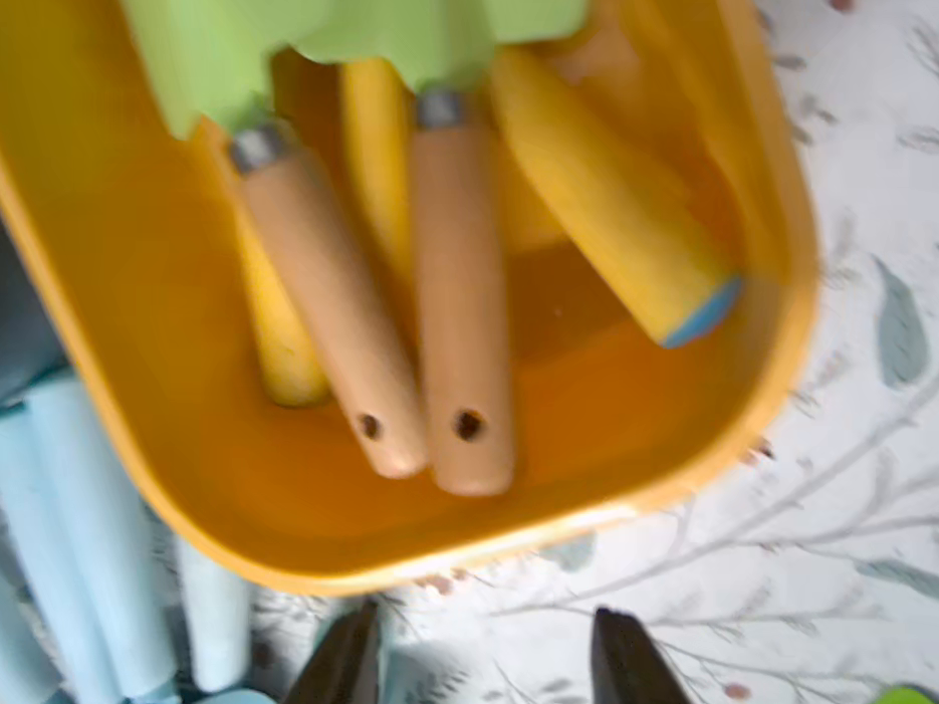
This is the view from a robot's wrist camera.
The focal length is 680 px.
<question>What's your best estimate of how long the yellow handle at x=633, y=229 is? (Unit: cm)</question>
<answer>7.9 cm</answer>
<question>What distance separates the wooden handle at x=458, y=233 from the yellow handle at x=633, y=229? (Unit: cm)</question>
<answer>4.0 cm</answer>
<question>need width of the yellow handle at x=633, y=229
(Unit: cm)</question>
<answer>2.4 cm</answer>
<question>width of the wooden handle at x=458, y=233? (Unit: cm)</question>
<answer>2.1 cm</answer>
